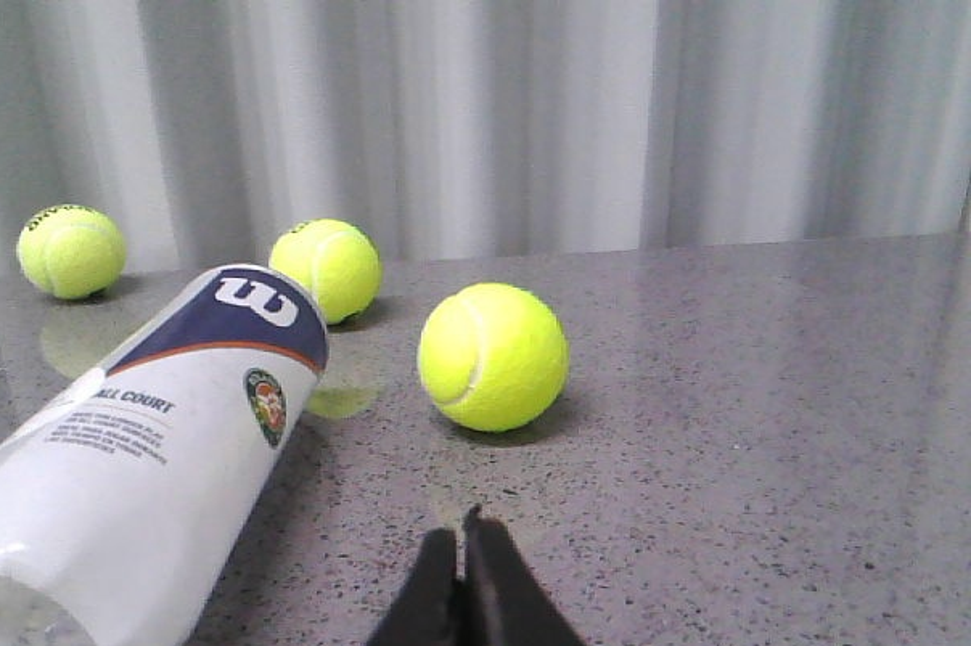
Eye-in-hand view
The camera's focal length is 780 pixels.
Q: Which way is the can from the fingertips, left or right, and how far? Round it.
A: Left: 8 centimeters.
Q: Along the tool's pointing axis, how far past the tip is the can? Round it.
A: Roughly 7 centimeters.
